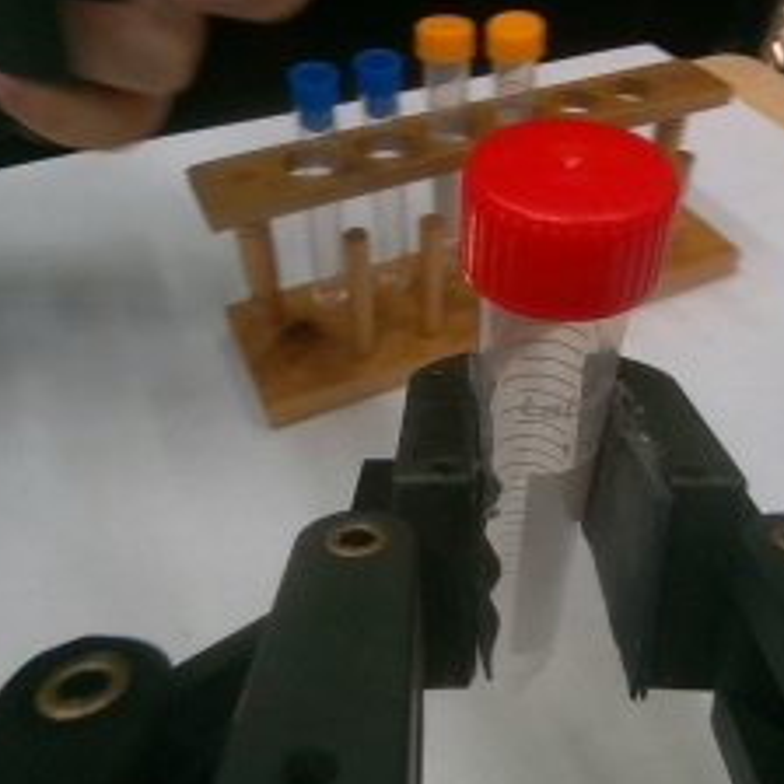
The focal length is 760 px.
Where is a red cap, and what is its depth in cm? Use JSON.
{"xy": [568, 180], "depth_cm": 5.9}
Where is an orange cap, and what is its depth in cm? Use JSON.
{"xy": [442, 33], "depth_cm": 27.7}
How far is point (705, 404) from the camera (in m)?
0.321
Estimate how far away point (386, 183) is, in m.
0.291
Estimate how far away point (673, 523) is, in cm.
7.3
